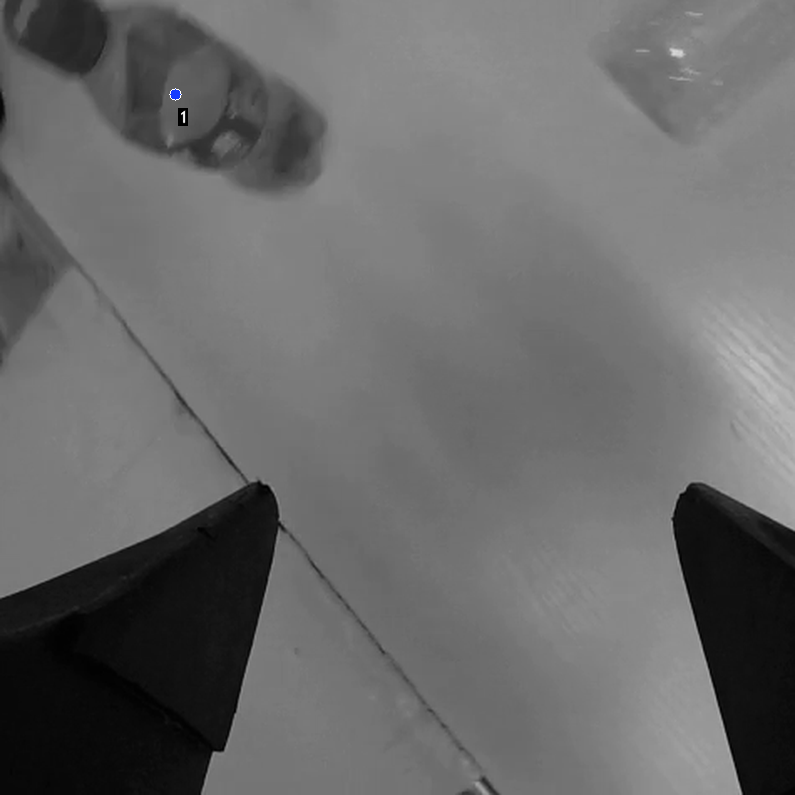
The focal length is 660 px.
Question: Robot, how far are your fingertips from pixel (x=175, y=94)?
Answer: 9.4 inches from the fingertips.

